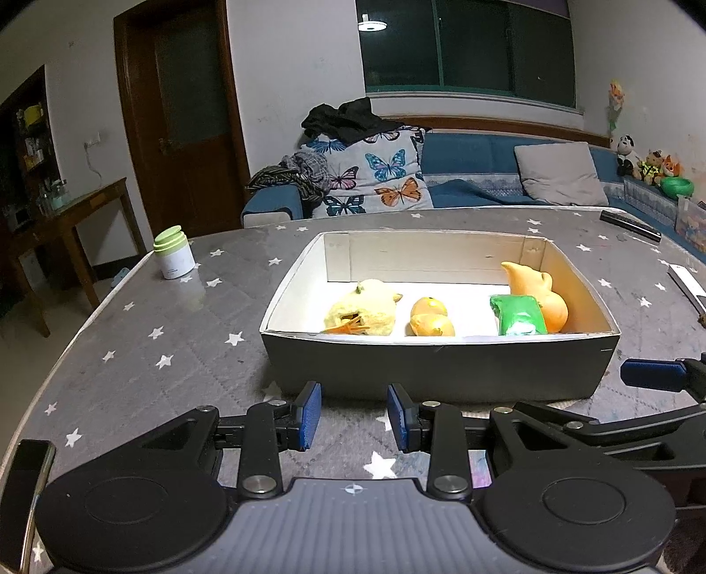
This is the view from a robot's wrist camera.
Prompt: what is distance of the orange gourd-shaped toy at (541, 289) to the camera
Answer in cm. No need to be exact.
Response: 29 cm

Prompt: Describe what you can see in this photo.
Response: An open box with a few yellow and orange items and a green packet sits on a table with a grey, star-patterned cover. Behind it are a blue sofa with cushions and dark clothes, a window and a brown door. The dark jaws of a gripper with blue tips are in the foreground.

Prompt: Checking: how far is the green packet at (519, 314) from my camera right now in cm? No need to be exact.
Response: 25 cm

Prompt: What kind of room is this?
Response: It looks like a living room in a home.

Prompt: Could you estimate how far the yellow plush chick at (364, 309) is from the camera in cm? No need to be exact.
Response: 28 cm

Prompt: What's the range from the camera to the black remote at (630, 225) in cm? No need to be exact.
Response: 52 cm

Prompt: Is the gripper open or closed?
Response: Open, with nothing between its tips

